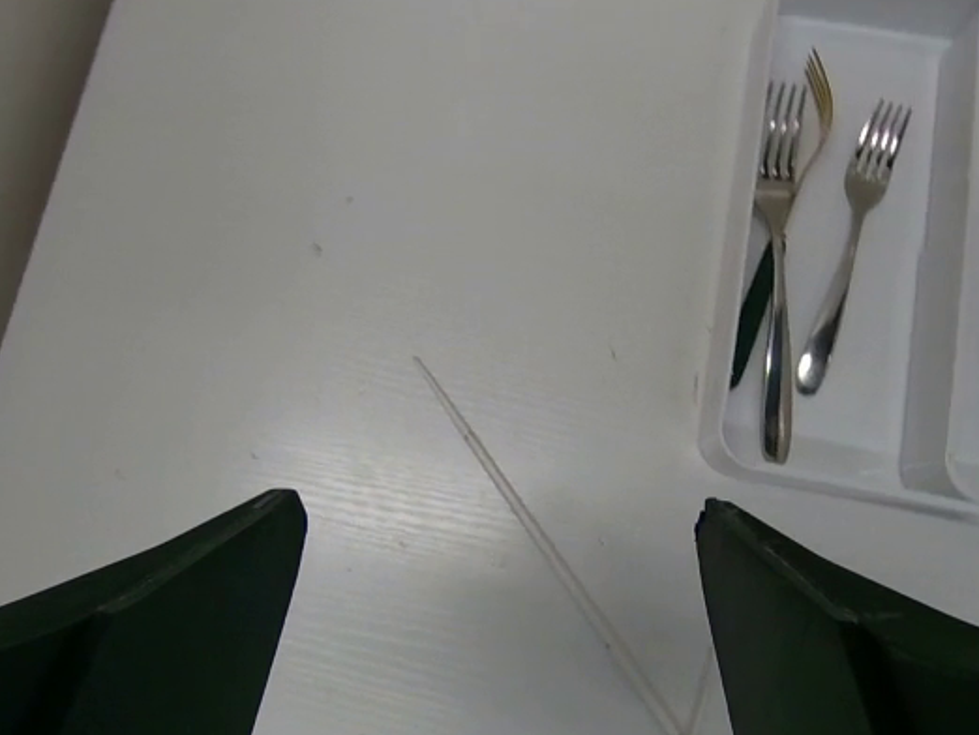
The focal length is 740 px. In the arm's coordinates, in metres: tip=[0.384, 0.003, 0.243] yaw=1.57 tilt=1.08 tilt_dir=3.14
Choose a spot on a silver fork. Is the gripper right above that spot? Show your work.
Silver fork: pixel (869, 173)
Where the gripper would land: (509, 549)
Offset right in the picture ~ 0.190 m
Offset up in the picture ~ 0.202 m
Picture right, in the arm's axes = (cos(yaw), sin(yaw)) = (cos(1.57), sin(1.57)) = (0.001, 1.000)
Picture up, in the arm's axes = (-sin(yaw), cos(yaw)) = (-1.000, 0.001)
Move = offset right * picture right + offset up * picture up = 0.190 * (0.001, 1.000) + 0.202 * (-1.000, 0.001) = (-0.202, 0.190) m
Target = tip + move = (0.384, 0.003) + (-0.202, 0.190) = (0.182, 0.193) m
Length of the move = sqrt((-0.202)**2 + 0.190**2) = 0.277 m
Lined up (within 0.02 m)? 0.277 >= 0.02, so no
